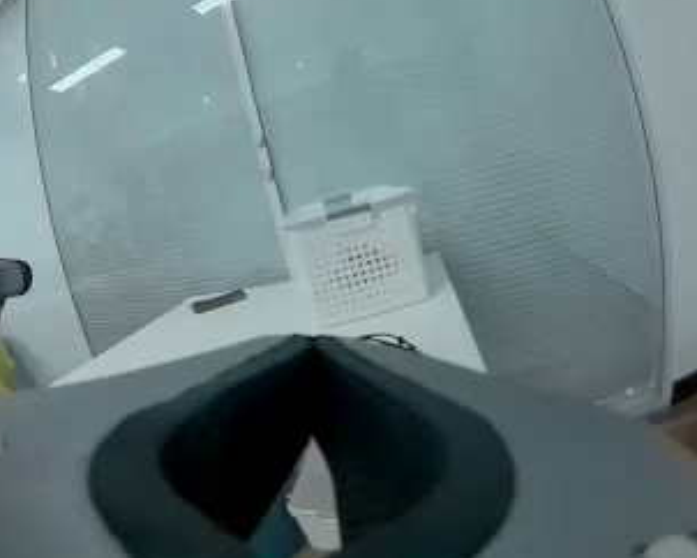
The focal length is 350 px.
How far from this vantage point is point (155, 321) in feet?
3.161

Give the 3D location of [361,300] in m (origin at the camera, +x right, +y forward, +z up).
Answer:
(0.024, 0.691, -0.043)

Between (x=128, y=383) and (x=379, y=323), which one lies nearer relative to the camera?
(x=128, y=383)

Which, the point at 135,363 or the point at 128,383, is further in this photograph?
the point at 135,363

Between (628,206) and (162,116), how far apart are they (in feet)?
5.016

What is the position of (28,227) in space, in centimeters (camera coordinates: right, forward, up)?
(-152.8, 129.0, 13.8)

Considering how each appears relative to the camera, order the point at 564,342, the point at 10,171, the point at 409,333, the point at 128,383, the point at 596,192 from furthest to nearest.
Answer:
1. the point at 10,171
2. the point at 564,342
3. the point at 596,192
4. the point at 409,333
5. the point at 128,383

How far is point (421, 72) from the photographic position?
84.0cm

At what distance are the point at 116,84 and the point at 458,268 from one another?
4.456 ft

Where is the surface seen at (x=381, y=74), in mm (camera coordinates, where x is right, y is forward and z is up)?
(106, 856, 561)

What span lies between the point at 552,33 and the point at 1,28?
2496 mm

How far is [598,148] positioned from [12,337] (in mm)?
2878

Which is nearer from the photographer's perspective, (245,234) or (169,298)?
(245,234)

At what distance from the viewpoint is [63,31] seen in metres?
0.927

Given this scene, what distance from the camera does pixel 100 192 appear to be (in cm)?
114.2

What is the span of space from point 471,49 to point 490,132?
9.52 inches

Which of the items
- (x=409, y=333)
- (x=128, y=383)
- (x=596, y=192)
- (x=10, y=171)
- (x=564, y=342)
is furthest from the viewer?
(x=10, y=171)

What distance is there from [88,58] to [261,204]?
3.181 ft

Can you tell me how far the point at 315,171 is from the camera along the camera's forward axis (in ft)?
3.223

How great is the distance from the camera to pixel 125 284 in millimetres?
1261

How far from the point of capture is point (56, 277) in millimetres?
1344

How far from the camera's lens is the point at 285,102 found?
0.919m

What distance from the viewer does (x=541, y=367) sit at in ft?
3.628
